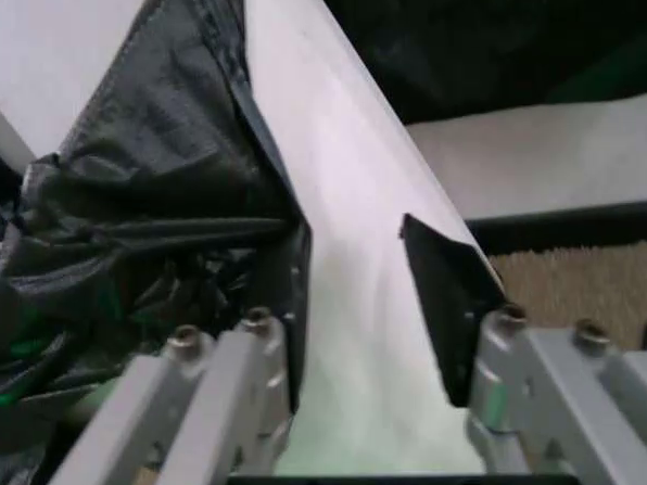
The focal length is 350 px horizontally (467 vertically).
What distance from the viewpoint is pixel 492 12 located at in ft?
0.970

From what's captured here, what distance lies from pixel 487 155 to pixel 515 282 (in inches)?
5.48

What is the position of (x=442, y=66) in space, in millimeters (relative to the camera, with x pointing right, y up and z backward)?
(112, 125, -333)

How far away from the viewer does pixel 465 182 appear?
46.9cm

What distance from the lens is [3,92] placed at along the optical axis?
55.5cm

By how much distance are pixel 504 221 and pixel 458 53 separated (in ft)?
0.774

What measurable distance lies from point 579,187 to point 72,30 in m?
0.679

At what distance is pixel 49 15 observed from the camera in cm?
46.1

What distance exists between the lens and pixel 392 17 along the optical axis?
0.321 meters

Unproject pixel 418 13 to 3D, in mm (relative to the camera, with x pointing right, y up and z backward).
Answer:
(85, 154, -314)

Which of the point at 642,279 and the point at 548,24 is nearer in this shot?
the point at 548,24

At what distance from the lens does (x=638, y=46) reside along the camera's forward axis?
27.9 cm

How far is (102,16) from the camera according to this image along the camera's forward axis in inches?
17.55

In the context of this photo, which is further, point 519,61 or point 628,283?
point 628,283

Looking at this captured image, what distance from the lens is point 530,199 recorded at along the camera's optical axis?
46.0 cm

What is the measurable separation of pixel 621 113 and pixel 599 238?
0.141 metres

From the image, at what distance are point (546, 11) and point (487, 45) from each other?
4.5 cm

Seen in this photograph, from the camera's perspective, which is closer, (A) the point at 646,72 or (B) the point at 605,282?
(A) the point at 646,72

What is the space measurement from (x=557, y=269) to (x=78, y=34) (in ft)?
2.250

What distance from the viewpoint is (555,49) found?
11.67 inches

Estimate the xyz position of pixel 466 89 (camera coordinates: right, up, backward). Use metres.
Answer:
(0.137, 0.110, -0.338)
